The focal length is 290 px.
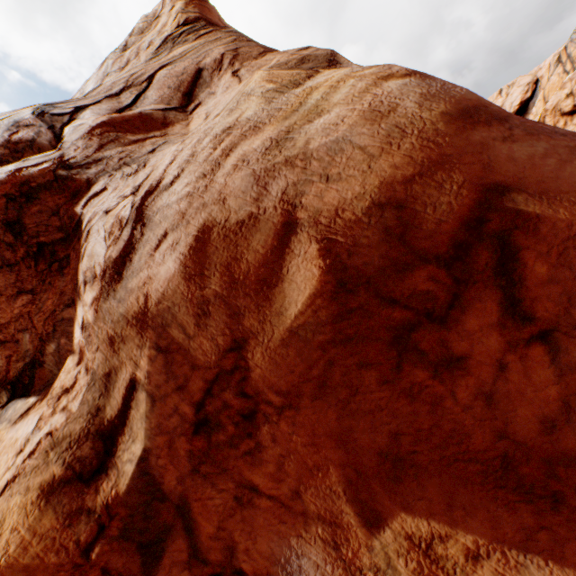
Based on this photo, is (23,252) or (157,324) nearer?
(157,324)

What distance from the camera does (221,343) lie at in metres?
4.04

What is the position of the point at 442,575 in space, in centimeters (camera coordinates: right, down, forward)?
(167, 312, 312)

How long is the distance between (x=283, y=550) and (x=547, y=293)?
4.34 metres

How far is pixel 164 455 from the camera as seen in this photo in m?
4.22

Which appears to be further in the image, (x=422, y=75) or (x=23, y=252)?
(x=23, y=252)

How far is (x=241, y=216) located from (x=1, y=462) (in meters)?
5.93

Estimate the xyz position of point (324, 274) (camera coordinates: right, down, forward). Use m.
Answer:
(0.43, -0.16, 3.40)

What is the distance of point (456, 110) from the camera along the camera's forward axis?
3.47 meters

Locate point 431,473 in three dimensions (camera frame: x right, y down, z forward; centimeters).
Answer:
(169, 218, 338)

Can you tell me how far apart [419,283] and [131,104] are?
422 inches

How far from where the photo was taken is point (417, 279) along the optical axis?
3115 mm

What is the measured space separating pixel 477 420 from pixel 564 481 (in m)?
0.97

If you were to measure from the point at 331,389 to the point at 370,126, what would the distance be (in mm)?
3243

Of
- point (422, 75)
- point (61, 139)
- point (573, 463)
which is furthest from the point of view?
point (61, 139)

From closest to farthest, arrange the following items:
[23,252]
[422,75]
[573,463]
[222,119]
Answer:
[573,463], [422,75], [222,119], [23,252]

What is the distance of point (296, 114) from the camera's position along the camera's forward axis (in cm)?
436

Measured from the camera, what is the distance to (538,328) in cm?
296

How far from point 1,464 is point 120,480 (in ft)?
8.24

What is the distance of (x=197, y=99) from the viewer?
8.80 metres

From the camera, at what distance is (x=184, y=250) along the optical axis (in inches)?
167

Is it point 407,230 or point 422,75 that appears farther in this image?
point 422,75

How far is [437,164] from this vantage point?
315 cm
